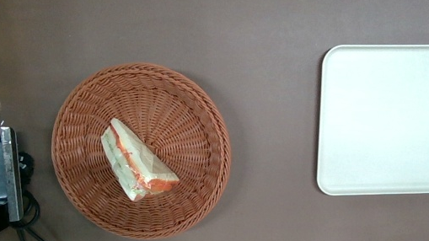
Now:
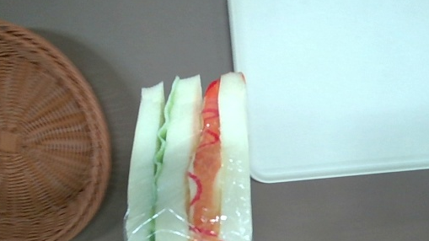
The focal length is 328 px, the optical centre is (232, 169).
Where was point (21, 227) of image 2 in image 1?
[145, 217]
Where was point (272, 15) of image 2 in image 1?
[350, 78]
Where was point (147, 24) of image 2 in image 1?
[260, 75]
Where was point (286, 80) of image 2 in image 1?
[354, 123]
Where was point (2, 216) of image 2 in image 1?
[128, 207]
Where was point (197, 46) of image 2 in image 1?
[294, 94]
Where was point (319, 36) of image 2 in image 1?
[380, 95]
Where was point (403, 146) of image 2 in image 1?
[427, 175]
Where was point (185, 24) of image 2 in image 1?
[287, 77]
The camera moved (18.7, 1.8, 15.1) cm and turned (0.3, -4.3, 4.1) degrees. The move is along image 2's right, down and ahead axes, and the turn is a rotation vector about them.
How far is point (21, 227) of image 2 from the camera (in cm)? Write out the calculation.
Match in image 1: (145, 217)
Lens distortion: small
Without the rotation = (145, 217) rotated by (-0.3, 4.3, -4.1) degrees = (174, 223)
Parallax in x = 174 - 21 = 153 px
Pixels from centre = 174 - 232 = -58 px
Depth = (focal length × move right - pixels from centre × move ahead) / parallax = (328 × 18.7 - (-58) × 15.1) / 153 = (6133.6 - (-875.8)) / 153 = 7009.4 / 153 = 45.8 cm
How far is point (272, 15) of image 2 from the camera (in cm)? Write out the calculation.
Match in image 1: (350, 78)
Lens distortion: small
Without the rotation = (350, 78) rotated by (-0.3, 4.3, -4.1) degrees = (371, 68)
Parallax in x = 371 - 272 = 99 px
Pixels from centre = 371 - 232 = 139 px
Depth = (focal length × move right - pixels from centre × move ahead) / parallax = (328 × 18.7 - 139 × 15.1) / 99 = (6133.6 - 2098.9) / 99 = 4034.7 / 99 = 40.8 cm
